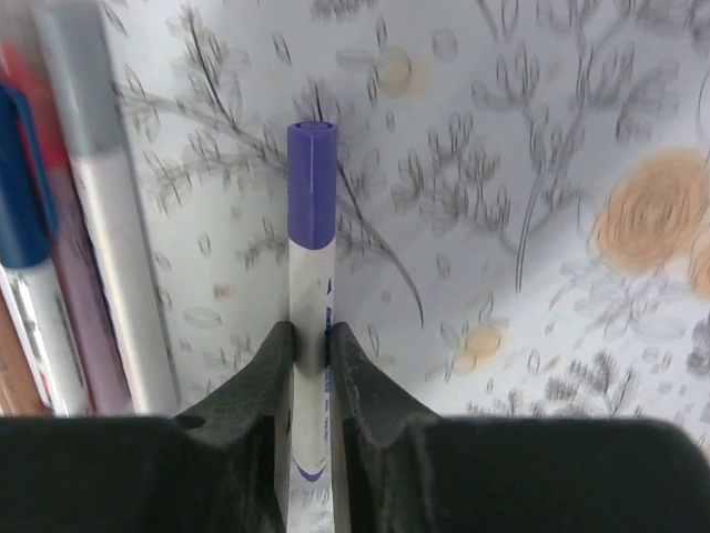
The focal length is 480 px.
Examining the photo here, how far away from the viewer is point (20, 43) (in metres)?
0.094

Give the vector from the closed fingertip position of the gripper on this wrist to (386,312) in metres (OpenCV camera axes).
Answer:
(0.023, -0.005, 0.005)

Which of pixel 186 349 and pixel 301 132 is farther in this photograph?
pixel 186 349

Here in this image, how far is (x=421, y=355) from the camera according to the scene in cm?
16.5

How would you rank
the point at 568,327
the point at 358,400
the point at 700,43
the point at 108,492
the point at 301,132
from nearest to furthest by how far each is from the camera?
1. the point at 108,492
2. the point at 358,400
3. the point at 301,132
4. the point at 700,43
5. the point at 568,327

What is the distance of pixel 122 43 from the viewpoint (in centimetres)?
10.4

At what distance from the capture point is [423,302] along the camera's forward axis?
15.5 centimetres

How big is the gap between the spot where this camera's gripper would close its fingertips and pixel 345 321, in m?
0.011

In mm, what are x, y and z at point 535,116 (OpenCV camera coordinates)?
(48, -40, 133)

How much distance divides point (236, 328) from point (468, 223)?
0.076 metres

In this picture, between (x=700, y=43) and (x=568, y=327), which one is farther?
(x=568, y=327)

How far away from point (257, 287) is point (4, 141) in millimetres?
72

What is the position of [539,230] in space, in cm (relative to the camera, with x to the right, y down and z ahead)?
(5.6, -1.1, 15.1)

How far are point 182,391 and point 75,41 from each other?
0.104 metres

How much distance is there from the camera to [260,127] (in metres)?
0.119

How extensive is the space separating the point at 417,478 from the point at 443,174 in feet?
0.360

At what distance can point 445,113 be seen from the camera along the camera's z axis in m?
0.128

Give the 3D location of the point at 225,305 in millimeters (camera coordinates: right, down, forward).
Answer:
(-39, 12, 140)

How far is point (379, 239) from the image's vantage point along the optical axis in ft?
0.462

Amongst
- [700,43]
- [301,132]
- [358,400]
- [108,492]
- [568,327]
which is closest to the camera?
[108,492]

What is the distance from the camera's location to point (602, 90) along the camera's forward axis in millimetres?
134

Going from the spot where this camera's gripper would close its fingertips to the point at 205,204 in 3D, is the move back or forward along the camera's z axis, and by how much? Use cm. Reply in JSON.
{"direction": "back", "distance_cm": 2.4}

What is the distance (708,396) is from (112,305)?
228mm

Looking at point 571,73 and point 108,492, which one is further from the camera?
point 571,73

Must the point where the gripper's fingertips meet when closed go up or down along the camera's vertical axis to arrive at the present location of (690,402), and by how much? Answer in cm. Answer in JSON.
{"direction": "down", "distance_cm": 3.6}

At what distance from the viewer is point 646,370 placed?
19.1 cm

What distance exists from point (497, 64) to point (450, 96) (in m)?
0.014
